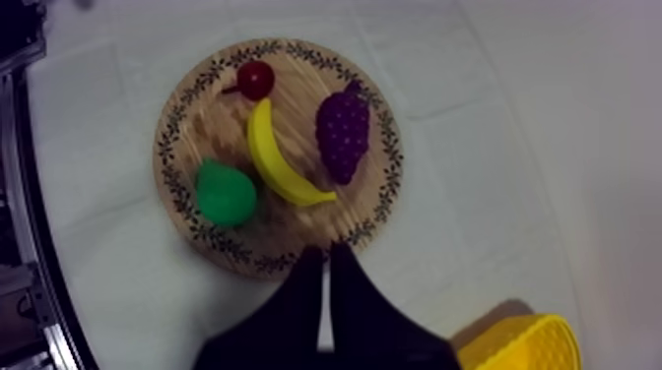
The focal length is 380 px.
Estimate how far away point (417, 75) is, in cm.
52.4
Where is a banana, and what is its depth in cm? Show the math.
Position in the image: (276, 157)
Opposite edges: (250, 116), (312, 204)
Size in the image = √((312 - 250)² + (204 - 116)²) = 108 px
True size ≈ 12.4 cm
Distance from the camera = focal length · true size / size in the image = 380 · 12.4 / 108 = 43.6 cm
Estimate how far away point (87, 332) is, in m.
0.35
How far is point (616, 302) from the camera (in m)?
0.48
